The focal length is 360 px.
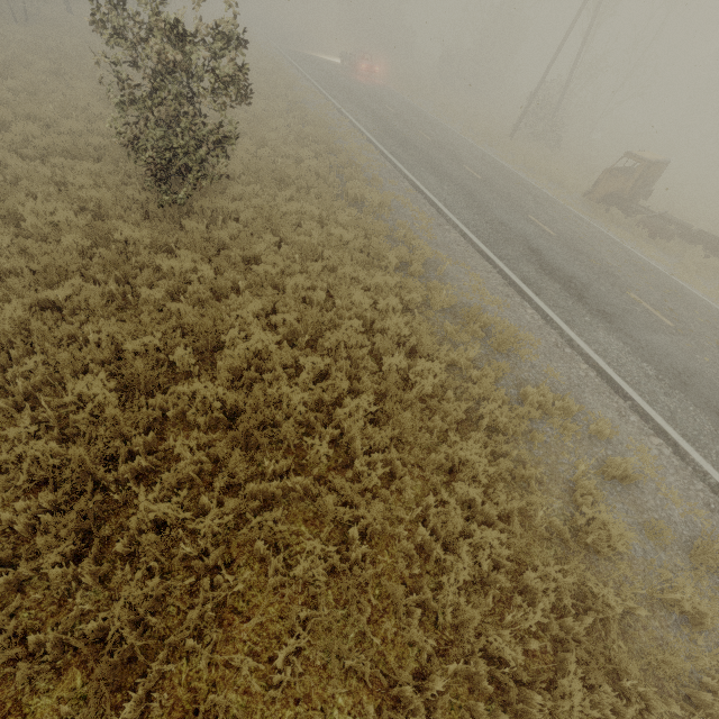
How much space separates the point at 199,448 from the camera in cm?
533

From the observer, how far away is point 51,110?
1201 centimetres

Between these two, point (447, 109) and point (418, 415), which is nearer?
point (418, 415)

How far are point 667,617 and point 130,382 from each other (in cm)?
830

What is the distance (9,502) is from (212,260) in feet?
17.8

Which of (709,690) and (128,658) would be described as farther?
(709,690)

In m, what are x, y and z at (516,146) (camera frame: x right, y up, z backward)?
(10.24, 13.91, -23.48)

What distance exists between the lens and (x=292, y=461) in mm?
5492

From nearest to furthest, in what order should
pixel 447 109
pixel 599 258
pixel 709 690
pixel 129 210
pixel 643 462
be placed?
pixel 709 690 → pixel 643 462 → pixel 129 210 → pixel 599 258 → pixel 447 109

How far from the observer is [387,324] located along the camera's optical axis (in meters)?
7.46

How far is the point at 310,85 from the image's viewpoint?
2377 cm

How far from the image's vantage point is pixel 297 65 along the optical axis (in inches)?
1074

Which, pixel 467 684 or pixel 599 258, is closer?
pixel 467 684

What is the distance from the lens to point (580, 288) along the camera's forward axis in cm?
1056

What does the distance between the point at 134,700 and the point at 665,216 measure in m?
23.0

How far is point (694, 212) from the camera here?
64.2ft

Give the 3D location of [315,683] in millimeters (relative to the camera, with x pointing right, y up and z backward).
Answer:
(-470, -3434, -3809)

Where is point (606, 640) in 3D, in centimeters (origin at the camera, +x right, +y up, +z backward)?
(316, -360, -460)

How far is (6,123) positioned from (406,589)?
15.8 m

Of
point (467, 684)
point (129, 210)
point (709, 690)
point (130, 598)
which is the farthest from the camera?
point (129, 210)

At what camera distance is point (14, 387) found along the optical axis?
540 centimetres
